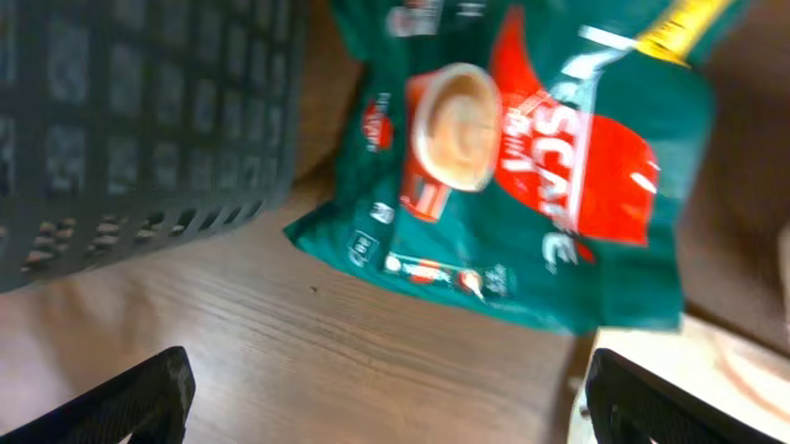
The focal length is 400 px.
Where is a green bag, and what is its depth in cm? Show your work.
Pixel: (525, 141)
Edges: (357, 106), (693, 175)
Span in the image = sqrt((693 - 357)^2 + (175 - 106)^2) = 343 px
Actual span: about 20.1 cm
Distance = focal length * actual span / span in the image = 400 * 20.1 / 343 = 23.4 cm
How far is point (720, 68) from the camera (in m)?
0.233
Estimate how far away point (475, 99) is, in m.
0.188
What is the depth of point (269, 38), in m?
0.253
